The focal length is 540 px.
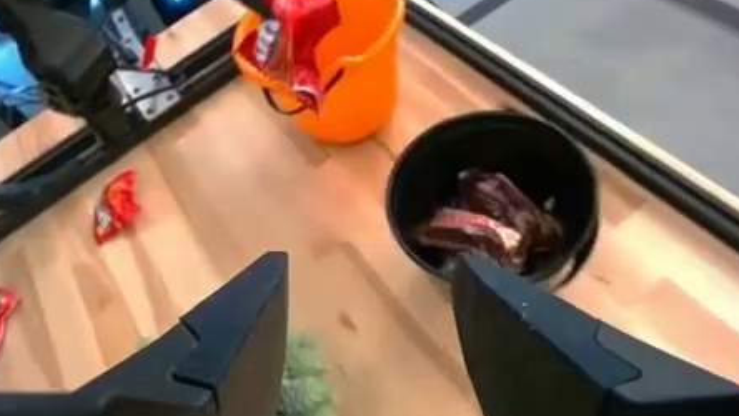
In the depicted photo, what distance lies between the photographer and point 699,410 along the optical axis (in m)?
0.048

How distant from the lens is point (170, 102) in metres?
0.668

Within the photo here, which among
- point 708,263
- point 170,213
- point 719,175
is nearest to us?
point 708,263

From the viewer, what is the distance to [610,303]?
44.3 cm

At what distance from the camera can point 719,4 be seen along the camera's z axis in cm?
164.9

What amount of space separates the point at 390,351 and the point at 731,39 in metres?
1.615

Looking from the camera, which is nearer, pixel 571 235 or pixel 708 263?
pixel 571 235

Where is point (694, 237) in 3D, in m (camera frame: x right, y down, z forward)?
(0.262, 0.023, 0.454)

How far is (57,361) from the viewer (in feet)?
1.732

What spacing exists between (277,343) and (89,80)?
579 mm

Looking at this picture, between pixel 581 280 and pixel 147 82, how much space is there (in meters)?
0.558

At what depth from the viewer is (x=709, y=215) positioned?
44.7 cm

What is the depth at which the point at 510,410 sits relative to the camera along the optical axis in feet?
0.279

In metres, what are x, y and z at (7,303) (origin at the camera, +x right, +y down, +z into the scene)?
(-0.399, 0.106, 0.570)

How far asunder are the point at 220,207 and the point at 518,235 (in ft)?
1.076

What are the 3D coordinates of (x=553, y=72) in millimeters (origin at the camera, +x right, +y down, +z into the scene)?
(546, -406, 1642)

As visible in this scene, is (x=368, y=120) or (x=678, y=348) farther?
(x=368, y=120)

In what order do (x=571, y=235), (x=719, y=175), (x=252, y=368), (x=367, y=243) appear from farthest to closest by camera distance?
(x=719, y=175)
(x=367, y=243)
(x=571, y=235)
(x=252, y=368)

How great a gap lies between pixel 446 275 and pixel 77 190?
19.98 inches

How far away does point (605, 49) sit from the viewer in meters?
1.654

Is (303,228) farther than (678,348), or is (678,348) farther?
(303,228)

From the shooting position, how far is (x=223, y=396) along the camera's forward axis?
6.2 cm

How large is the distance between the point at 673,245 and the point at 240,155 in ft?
1.438
